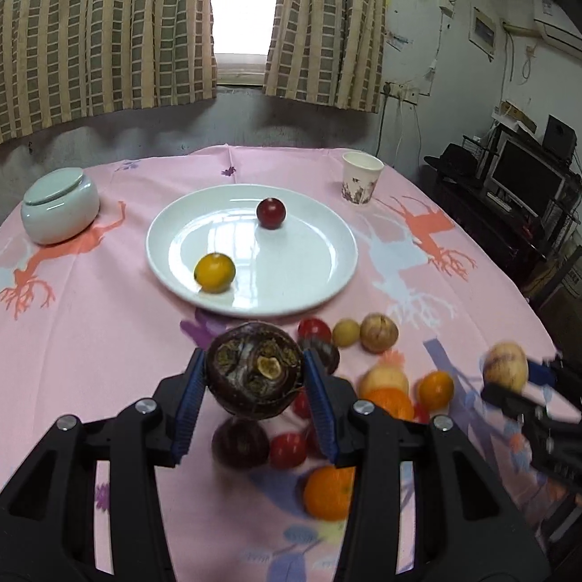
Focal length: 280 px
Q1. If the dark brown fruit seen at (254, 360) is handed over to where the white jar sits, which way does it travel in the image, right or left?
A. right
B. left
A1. B

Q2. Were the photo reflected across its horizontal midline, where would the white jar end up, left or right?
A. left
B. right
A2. A

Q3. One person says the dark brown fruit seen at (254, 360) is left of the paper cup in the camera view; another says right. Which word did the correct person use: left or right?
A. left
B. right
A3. A

